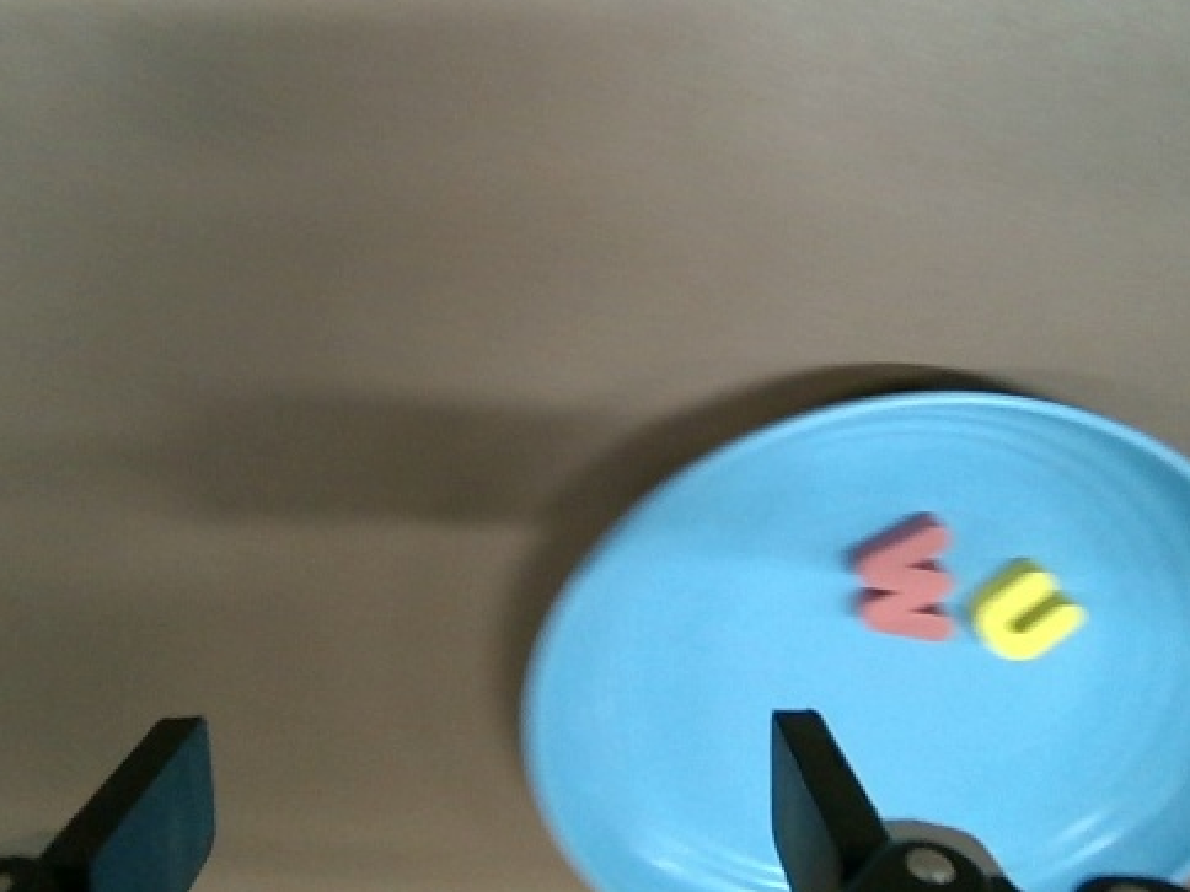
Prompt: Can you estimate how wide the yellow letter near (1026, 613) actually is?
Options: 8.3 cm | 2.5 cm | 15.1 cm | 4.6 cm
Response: 2.5 cm

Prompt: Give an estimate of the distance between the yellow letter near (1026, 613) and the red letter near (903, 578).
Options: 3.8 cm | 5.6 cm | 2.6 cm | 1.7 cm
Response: 3.8 cm

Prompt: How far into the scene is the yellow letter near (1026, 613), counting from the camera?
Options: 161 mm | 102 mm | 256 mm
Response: 256 mm

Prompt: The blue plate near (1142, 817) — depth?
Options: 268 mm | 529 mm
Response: 268 mm

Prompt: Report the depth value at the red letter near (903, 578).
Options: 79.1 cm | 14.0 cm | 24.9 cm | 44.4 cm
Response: 24.9 cm

